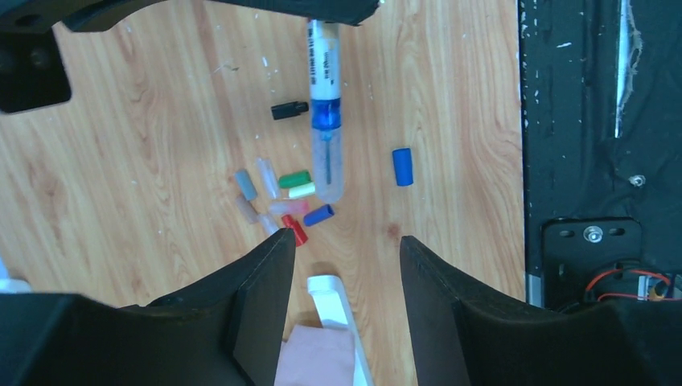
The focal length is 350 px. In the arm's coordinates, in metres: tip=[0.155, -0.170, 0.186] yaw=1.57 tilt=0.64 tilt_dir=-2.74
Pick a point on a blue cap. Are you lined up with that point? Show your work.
Blue cap: at (401, 153)
Spot straight below the gripper: (401, 165)
Gap right in the image: about 0.000 m
Gap up in the image: about 0.011 m
Image right, in the arm's axes = (cos(yaw), sin(yaw)) = (cos(1.57), sin(1.57)) = (0.001, 1.000)
Image up, in the arm's axes = (-sin(yaw), cos(yaw)) = (-1.000, 0.001)
Move = gap right * image right + gap up * image up = 0.000 * (0.001, 1.000) + 0.011 * (-1.000, 0.001) = (-0.011, 0.000) m
Goal = tip + move = (0.155, -0.170) + (-0.011, 0.000) = (0.144, -0.170) m
Length of the move = sqrt((-0.011)^2 + 0.000^2) = 0.011 m
Lined up (within 0.02 m)? 0.011 < 0.02, so yes
